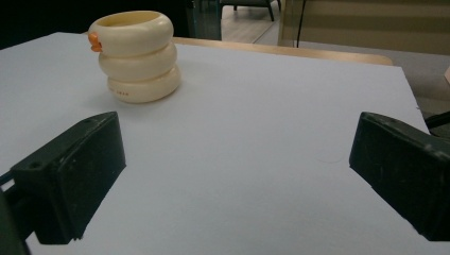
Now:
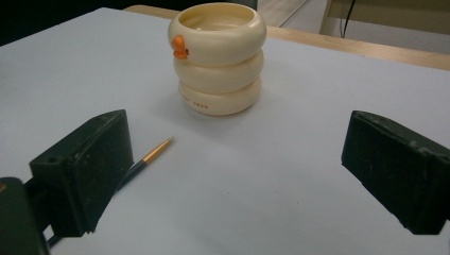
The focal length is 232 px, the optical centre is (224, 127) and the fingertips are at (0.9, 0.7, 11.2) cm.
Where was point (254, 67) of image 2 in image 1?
[167, 57]
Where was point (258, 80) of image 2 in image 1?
[173, 69]
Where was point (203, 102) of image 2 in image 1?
[124, 90]
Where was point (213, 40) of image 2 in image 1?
[125, 34]
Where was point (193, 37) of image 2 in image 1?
[108, 33]
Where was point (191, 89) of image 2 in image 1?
[115, 81]
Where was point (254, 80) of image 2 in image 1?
[169, 69]
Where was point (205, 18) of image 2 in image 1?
[126, 23]
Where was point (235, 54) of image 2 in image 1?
[143, 44]
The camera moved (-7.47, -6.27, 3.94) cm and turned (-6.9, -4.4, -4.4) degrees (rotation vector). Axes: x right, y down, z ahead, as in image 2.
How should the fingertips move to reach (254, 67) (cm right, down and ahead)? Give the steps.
Match in image 1: (167, 57)
Lens distortion: small
Without the rotation = (167, 57) rotated by (6.9, 4.4, 4.4) degrees = (190, 23)
Shift in x = 190 - 254 = -64 px
Pixels from centre = 190 - 224 = -34 px
Depth = (focal length × move right - pixels from centre × move ahead) / shift = (232 × (-7.47) - (-34) × 3.94) / (-64) = (-1733.04 - (-133.96)) / (-64) = -1599.08 / (-64) = 25.0 cm
Right of the camera = (x - centre x) × depth / focal length = (254 - 224) × 25.0 / 232 = 3.2 cm
Down from the camera = (y - centre y) × depth / focal length = (67 - 127) × 25.0 / 232 = -6.5 cm
From the fingertips = (right, down, depth) - fingertips = (3.2, -6.5, 25.0) - (0.9, 0.7, 11.2) = (2.3, -7.2, 13.8) cm
If I closed now, would that point be between the fingertips? no
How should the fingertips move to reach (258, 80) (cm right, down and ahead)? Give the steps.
Match in image 1: (173, 69)
Lens distortion: small
Without the rotation = (173, 69) rotated by (6.9, 4.4, 4.4) degrees = (196, 36)
Shift in x = 196 - 258 = -62 px
Pixels from centre = 196 - 224 = -28 px
Depth = (focal length × move right - pixels from centre × move ahead) / shift = (232 × (-7.47) - (-28) × 3.94) / (-62) = (-1733.04 - (-110.32)) / (-62) = -1622.72 / (-62) = 26.2 cm
Right of the camera = (x - centre x) × depth / focal length = (258 - 224) × 26.2 / 232 = 3.8 cm
Down from the camera = (y - centre y) × depth / focal length = (80 - 127) × 26.2 / 232 = -5.3 cm
From the fingertips = (right, down, depth) - fingertips = (3.8, -5.3, 26.2) - (0.9, 0.7, 11.2) = (2.9, -6.0, 15.0) cm
If I closed now, would that point be between the fingertips? no
